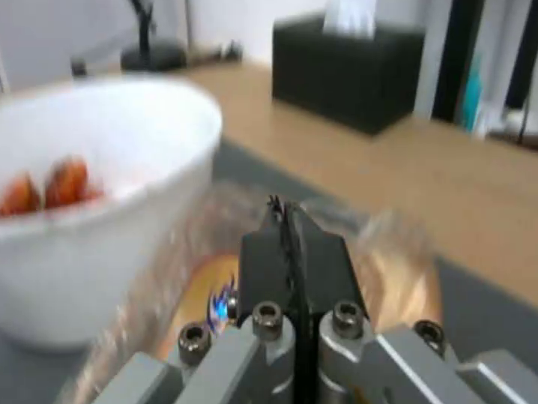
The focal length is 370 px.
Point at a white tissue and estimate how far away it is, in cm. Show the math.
Location: (345, 17)
Edge pixels: (325, 13), (373, 20)
Size in pixels = sqrt((373 - 325)^2 + (20 - 13)^2) = 49 px
Physical size ≈ 7.8 cm
Depth = focal length * physical size / size in pixels = 370 * 7.8 / 49 = 58.9 cm
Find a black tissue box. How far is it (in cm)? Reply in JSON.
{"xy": [357, 81], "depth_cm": 52.5}
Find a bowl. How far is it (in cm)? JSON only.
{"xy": [50, 274], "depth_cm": 22.5}
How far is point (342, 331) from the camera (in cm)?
9.0
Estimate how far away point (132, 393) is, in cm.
7.0
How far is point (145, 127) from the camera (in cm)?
38.8
